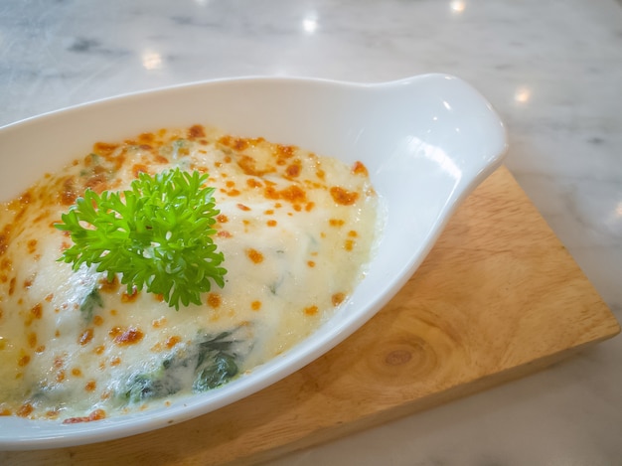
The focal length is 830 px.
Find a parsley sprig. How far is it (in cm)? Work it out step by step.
Position in the image: (149, 235)
Edge pixels: (56, 224), (221, 253)
Apparent span = sqrt((221 - 56)**2 + (253 - 224)**2) = 168 px
Real span ~ 4.6 cm
Depth = focal length * real span / apparent span = 830 * 4.6 / 168 = 22.7 cm
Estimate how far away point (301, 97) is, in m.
0.28
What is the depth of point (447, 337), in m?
0.24
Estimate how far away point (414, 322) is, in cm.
24.8
